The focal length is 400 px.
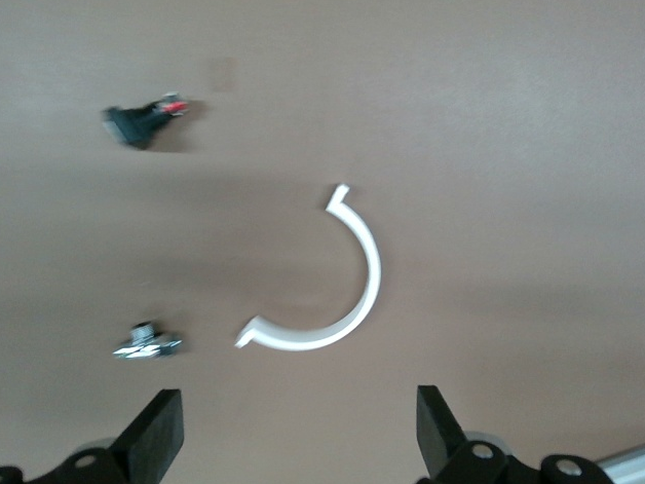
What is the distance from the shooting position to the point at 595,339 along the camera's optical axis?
41.9cm

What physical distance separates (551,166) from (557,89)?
0.069 meters

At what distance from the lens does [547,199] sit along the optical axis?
1.260ft

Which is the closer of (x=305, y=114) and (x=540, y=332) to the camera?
(x=305, y=114)

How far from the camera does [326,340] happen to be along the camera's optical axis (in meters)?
0.412

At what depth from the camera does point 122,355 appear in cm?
42.5

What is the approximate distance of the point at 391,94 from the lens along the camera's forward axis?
14.30 inches

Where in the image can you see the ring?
(364, 307)

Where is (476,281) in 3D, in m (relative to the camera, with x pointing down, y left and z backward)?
(0.040, -0.158, -0.406)

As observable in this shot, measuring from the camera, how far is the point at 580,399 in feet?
1.436

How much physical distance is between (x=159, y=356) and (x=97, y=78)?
278mm

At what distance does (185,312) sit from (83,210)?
14.4 cm

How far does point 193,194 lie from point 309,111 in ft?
0.452

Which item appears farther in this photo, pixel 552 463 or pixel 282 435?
pixel 282 435

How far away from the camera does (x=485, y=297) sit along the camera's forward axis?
410 millimetres

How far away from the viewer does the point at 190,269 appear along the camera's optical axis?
16.11 inches

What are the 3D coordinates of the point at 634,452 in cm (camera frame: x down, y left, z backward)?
(24.2, -35.8, -44.9)

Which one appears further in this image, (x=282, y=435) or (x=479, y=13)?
(x=282, y=435)
